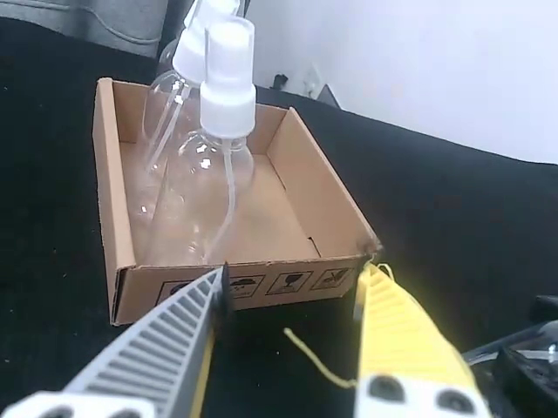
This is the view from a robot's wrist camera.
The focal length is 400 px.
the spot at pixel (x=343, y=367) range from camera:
24 cm
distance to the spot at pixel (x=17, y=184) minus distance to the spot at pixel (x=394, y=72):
-92 cm
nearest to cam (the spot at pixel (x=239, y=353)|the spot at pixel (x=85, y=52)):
The spot at pixel (x=239, y=353)
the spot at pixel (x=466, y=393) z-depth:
8 cm
